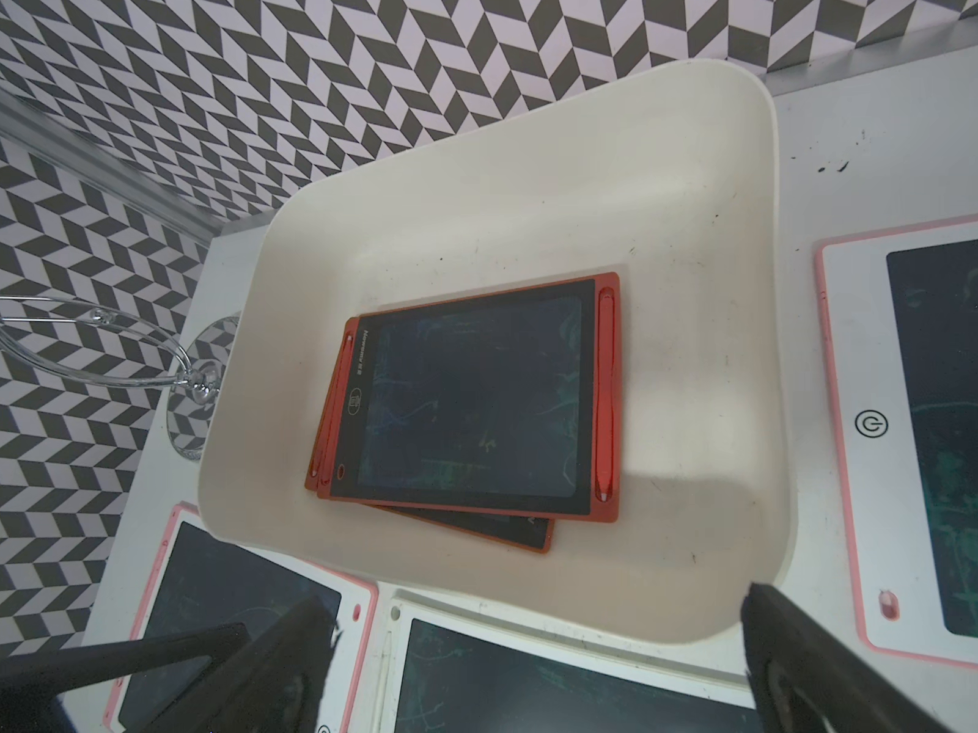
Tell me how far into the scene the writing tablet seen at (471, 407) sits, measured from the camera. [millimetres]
About 292 millimetres.

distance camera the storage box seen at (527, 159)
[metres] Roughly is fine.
About 0.28 metres.

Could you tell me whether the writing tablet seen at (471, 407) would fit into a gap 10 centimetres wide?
No.

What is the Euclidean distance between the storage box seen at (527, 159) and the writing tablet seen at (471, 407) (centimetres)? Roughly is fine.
About 16 centimetres.

